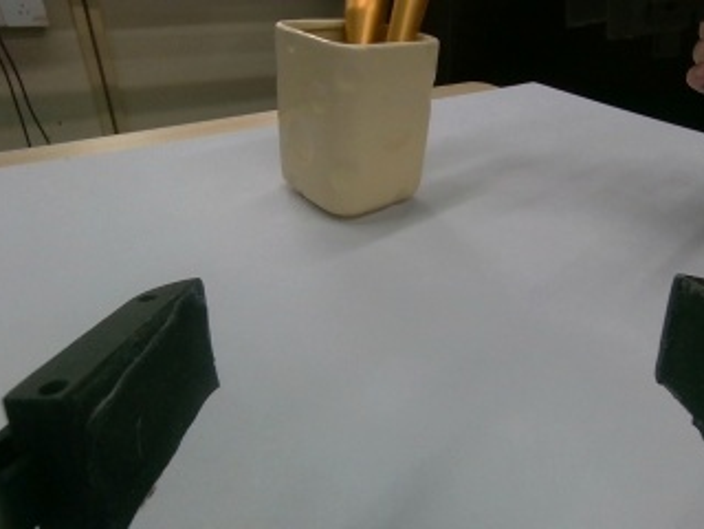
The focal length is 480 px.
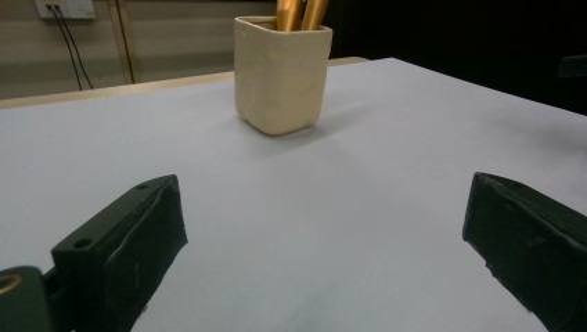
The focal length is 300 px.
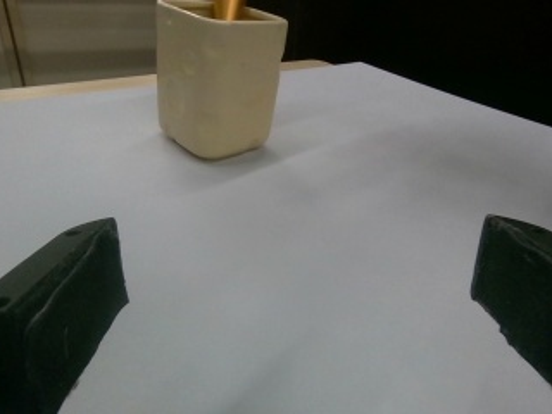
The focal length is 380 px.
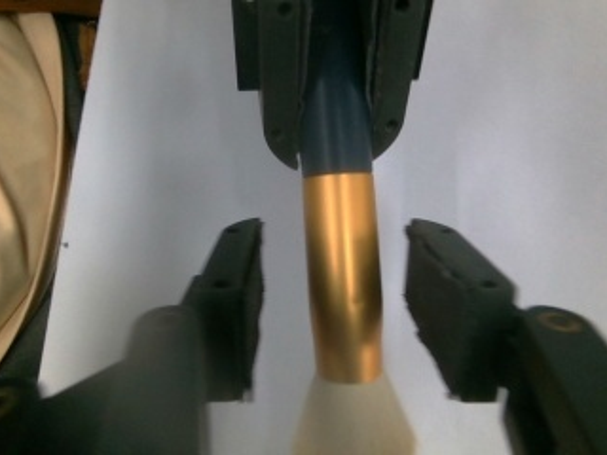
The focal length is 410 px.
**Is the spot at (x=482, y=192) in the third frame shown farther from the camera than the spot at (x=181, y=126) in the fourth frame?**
Yes.

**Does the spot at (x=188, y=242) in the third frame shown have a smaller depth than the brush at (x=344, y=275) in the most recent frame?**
No.

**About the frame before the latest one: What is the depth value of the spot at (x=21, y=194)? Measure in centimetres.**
23.8 cm.

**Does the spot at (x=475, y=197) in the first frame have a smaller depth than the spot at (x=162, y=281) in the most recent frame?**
No.

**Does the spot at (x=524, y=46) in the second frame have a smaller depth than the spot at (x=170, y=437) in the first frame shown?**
No.

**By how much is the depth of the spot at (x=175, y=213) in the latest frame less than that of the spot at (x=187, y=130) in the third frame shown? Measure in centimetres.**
13.9 cm.

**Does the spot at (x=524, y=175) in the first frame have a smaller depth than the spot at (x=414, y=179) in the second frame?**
No.

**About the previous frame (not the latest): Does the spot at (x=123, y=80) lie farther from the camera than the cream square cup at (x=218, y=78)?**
Yes.

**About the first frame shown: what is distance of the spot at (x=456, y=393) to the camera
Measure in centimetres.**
20.1 cm.

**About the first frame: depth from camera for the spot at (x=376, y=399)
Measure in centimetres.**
19.7 cm.

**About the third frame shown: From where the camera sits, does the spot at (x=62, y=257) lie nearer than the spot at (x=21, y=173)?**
Yes.

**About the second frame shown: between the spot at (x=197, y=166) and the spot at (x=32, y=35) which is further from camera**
The spot at (x=32, y=35).

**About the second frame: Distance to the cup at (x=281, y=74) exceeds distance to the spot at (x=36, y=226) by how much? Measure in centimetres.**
8.9 cm.

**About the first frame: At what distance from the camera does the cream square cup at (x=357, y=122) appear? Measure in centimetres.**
27.7 cm.

